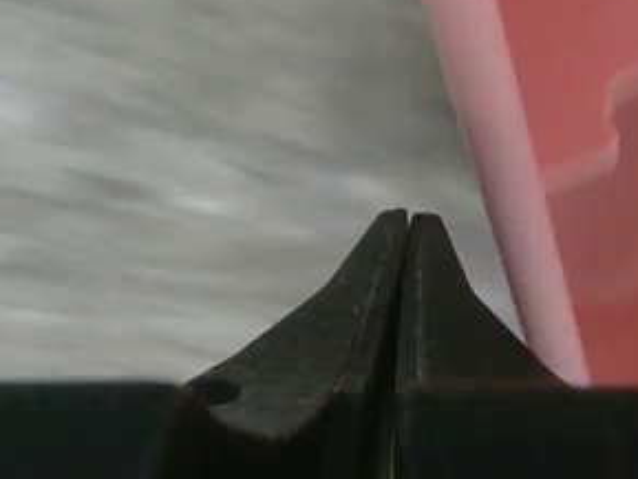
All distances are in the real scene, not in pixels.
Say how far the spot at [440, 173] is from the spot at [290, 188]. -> roughly 31 mm
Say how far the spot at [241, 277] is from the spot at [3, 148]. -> roughly 55 mm
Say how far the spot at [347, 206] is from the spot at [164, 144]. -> roughly 40 mm
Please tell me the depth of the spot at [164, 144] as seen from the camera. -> roughly 171 mm
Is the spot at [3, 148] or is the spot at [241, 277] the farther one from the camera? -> the spot at [241, 277]
